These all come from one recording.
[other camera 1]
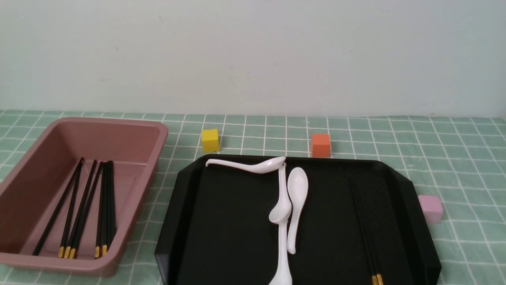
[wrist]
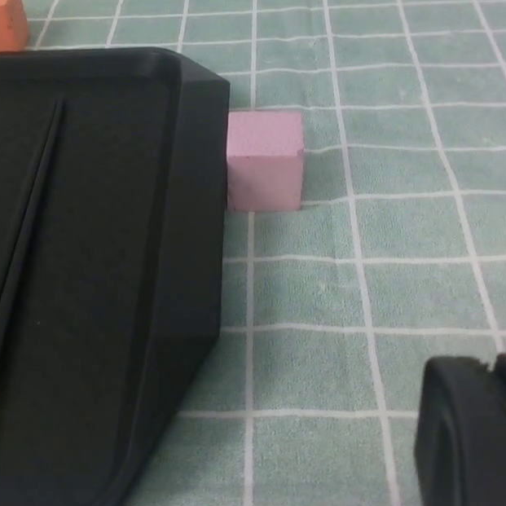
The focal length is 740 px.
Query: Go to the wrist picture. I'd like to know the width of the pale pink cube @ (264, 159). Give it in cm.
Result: 3 cm
